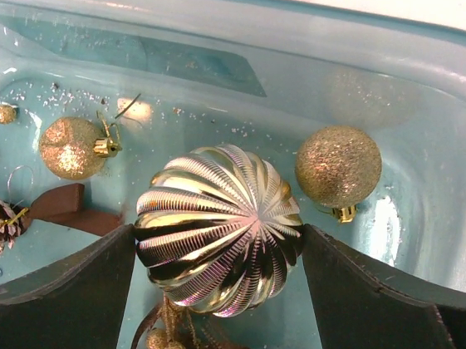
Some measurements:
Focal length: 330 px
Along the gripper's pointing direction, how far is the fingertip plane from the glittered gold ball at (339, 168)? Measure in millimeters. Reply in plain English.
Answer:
Only counting the approach direction, the glittered gold ball at (339, 168) is forward of the fingertip plane by 14 millimeters.
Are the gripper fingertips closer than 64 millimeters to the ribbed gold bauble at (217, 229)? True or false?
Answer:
True
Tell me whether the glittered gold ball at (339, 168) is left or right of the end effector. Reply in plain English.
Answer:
Relative to the end effector, the glittered gold ball at (339, 168) falls on the right.
